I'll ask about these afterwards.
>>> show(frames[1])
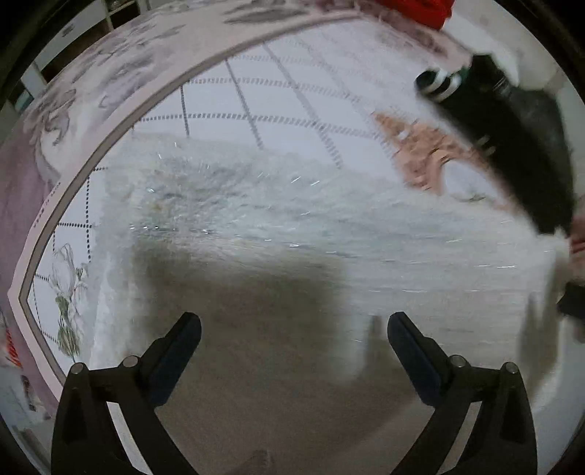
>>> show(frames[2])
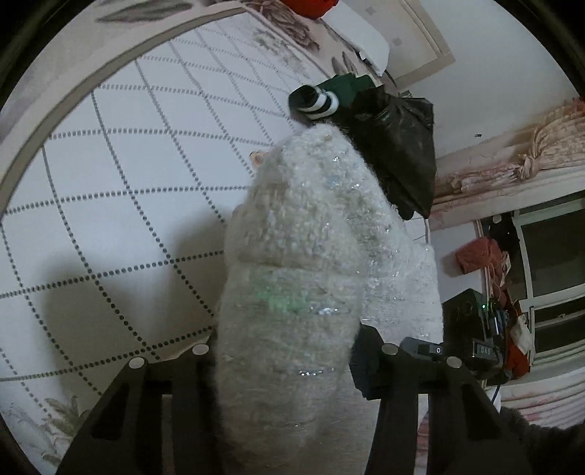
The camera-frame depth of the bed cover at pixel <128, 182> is 13.4 centimeters.
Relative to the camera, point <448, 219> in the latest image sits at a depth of 140.2 centimeters.
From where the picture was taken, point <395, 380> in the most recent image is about 6.0 centimeters away.
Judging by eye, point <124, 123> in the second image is 13.1 centimeters from the camera.
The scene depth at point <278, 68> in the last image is 30.1 centimeters.
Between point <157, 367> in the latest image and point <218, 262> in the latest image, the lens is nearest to point <157, 367> in the latest image.
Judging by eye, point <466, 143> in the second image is 158.7 centimeters from the camera.
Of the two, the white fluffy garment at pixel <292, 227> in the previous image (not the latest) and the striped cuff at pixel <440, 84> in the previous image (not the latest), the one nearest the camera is the white fluffy garment.
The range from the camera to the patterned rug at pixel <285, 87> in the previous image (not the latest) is 18.9 centimeters.
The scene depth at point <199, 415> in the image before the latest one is 12.1 centimeters.
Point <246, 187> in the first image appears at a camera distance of 16.0 centimeters.
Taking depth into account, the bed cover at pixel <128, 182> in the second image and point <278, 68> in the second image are 33.3 centimeters apart.
